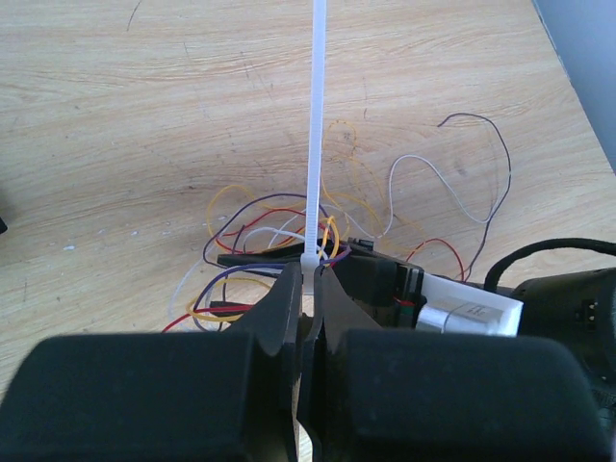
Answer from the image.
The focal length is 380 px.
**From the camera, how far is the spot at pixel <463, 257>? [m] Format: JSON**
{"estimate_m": 0.462}

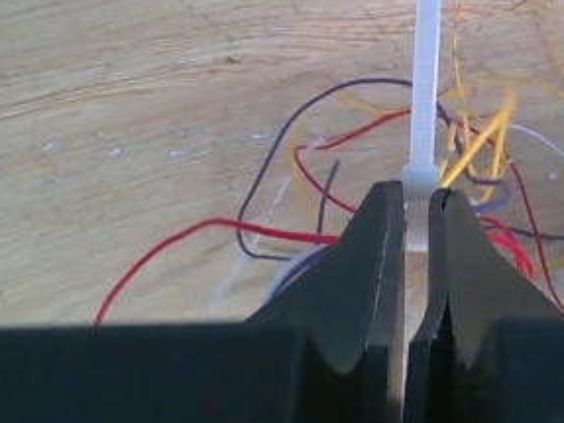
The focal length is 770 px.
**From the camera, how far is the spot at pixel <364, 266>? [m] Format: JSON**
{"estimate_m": 0.101}

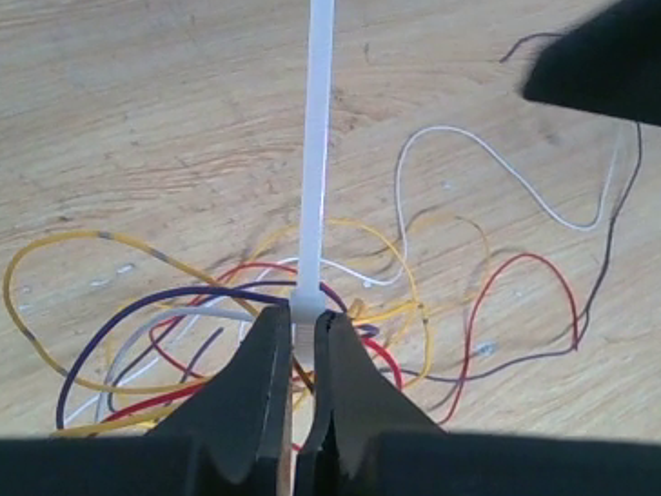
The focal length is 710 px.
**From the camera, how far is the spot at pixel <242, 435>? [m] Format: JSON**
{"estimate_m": 0.081}

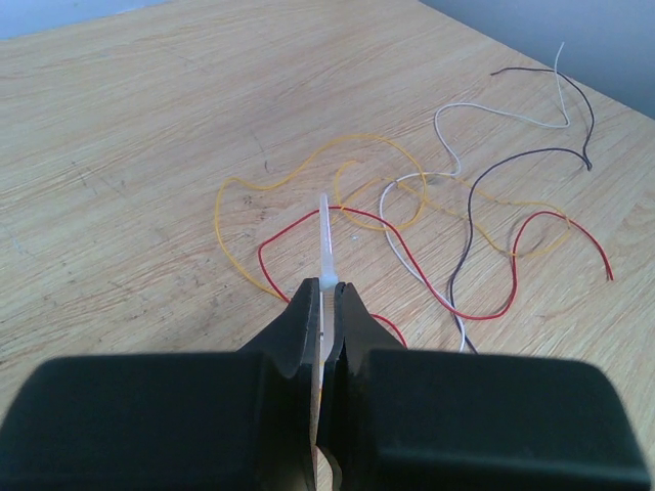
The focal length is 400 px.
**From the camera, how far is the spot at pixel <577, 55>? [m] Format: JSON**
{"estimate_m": 0.553}

